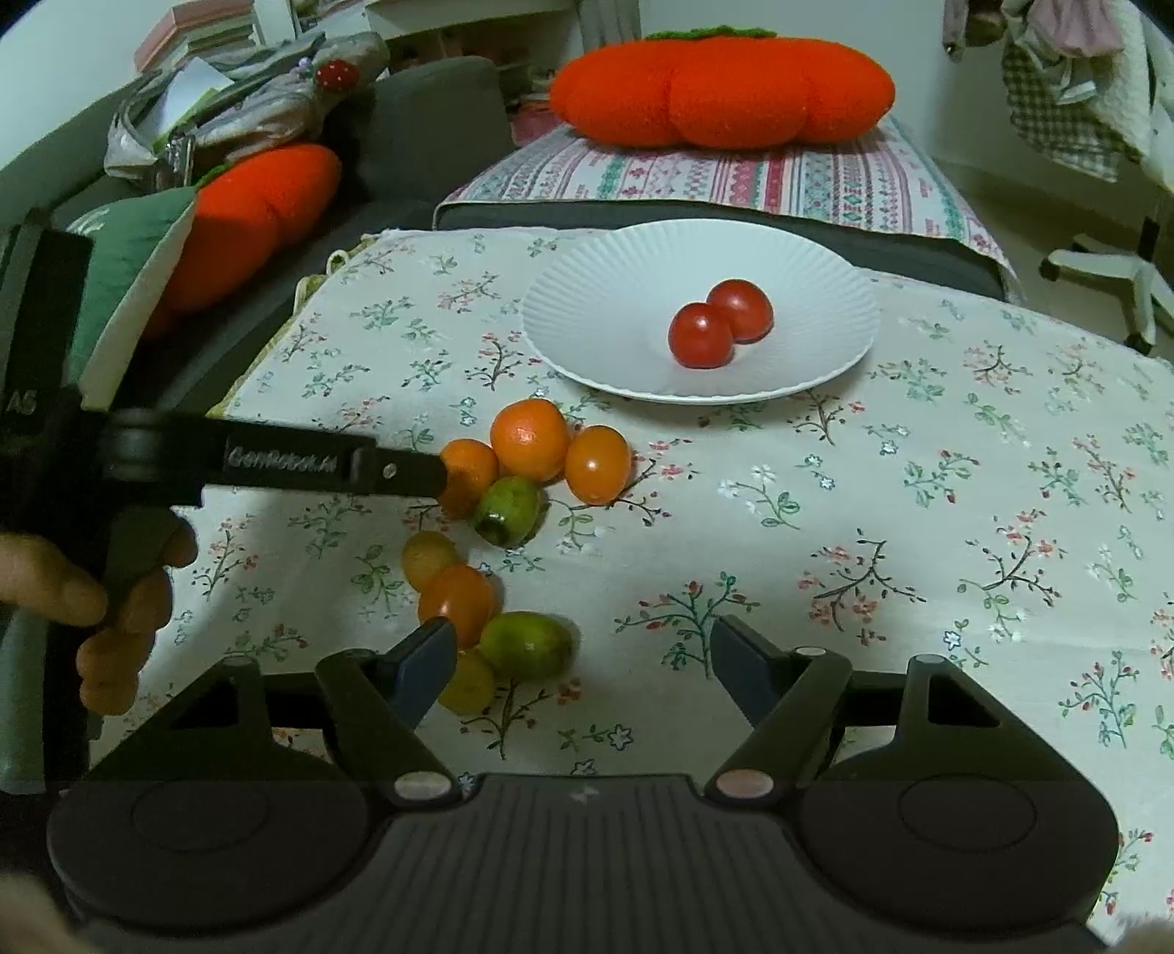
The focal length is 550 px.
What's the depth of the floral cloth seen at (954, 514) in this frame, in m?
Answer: 0.223 m.
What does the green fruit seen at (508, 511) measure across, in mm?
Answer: 29 mm.
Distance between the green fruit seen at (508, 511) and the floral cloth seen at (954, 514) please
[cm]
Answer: 21.6 cm.
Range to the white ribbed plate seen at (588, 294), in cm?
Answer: 33.9 cm.
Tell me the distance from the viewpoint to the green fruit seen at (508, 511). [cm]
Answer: 24.2 cm.
